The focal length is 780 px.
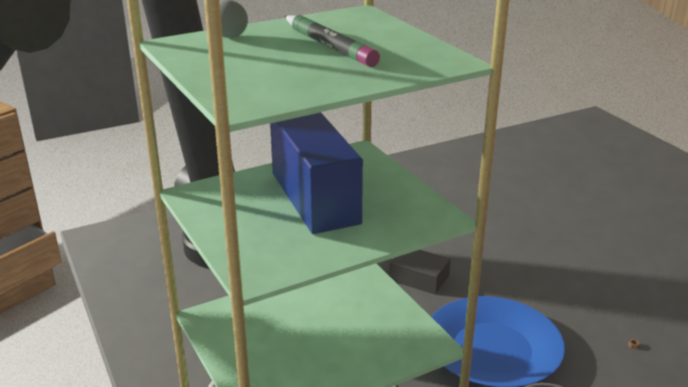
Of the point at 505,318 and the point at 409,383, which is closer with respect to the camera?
the point at 409,383

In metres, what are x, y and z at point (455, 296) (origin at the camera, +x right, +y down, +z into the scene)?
(0.166, 0.153, 1.164)

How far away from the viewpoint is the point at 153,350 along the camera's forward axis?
1059mm

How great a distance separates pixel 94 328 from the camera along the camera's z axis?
1101mm

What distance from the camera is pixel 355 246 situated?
70.4cm

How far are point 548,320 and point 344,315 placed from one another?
35.7cm

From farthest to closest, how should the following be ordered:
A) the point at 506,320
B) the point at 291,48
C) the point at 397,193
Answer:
1. the point at 506,320
2. the point at 397,193
3. the point at 291,48

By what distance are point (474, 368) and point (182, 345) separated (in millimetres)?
381

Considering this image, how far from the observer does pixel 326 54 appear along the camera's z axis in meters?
0.69

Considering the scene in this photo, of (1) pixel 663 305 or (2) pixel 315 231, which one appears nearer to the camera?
(2) pixel 315 231

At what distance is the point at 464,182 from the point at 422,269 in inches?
13.71

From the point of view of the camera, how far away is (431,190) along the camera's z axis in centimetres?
79.3

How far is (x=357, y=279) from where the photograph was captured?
0.93 meters

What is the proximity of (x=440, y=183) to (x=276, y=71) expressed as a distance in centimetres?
85.2

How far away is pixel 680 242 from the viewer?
4.234ft

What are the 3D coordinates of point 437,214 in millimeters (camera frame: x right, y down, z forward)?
(90, 20, 753)

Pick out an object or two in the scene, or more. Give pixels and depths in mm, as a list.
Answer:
- block [420,270]: 1163 mm
- plate [504,342]: 1068 mm
- ball [233,18]: 703 mm

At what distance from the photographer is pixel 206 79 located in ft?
2.08
